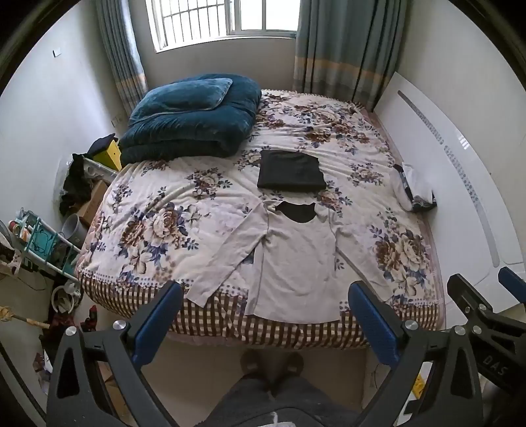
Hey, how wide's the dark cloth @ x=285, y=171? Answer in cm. Maybe 31.0 centimetres.
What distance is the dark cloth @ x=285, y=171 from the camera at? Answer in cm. Roughly 94.7 centimetres.
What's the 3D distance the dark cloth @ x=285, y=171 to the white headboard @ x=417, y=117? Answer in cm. 104.1 centimetres or so.
